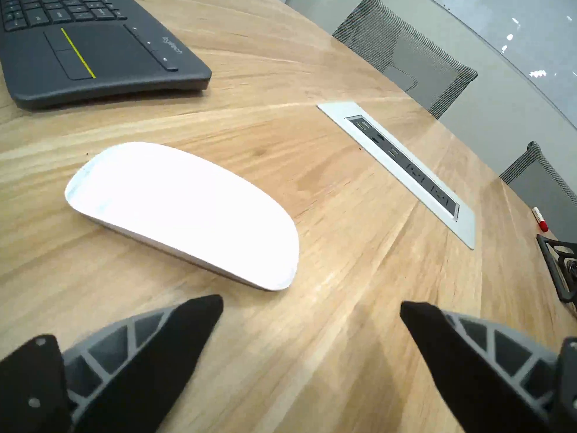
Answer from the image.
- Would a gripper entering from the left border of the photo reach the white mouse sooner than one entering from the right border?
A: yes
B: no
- A
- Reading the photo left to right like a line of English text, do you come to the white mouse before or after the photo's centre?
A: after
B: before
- B
